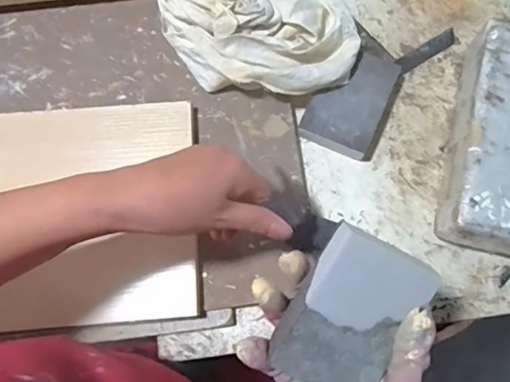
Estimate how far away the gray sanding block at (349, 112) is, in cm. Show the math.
Opposite edges: (369, 52), (330, 149)
Physical size ~ 10.4 cm
Size in the image = sqrt((369 - 330)**2 + (149 - 52)**2) = 105 px
Focal length ~ 480 px
Depth = focal length * physical size / size in the image = 480 * 10.4 / 105 = 47.5 cm
